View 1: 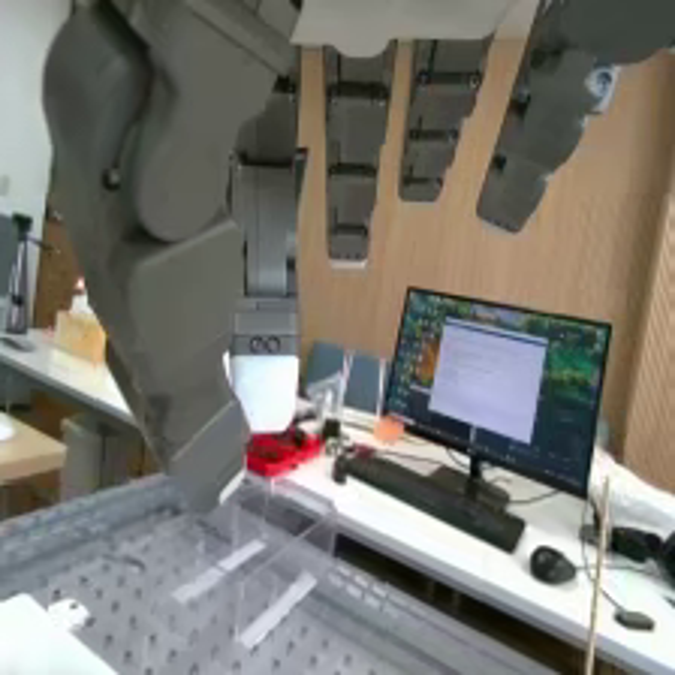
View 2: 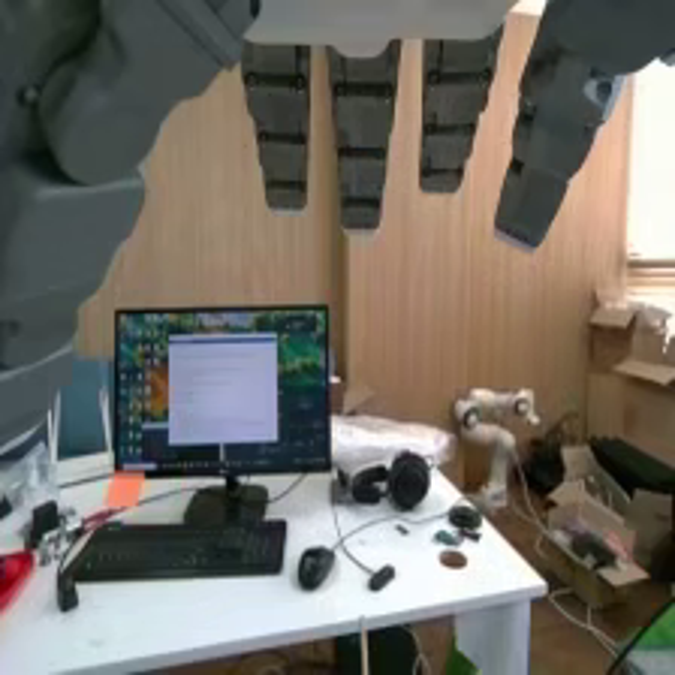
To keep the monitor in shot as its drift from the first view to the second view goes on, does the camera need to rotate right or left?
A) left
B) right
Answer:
A
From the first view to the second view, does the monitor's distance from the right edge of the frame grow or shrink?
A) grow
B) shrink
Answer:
A
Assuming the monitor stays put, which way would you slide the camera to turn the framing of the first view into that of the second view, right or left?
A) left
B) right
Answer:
B
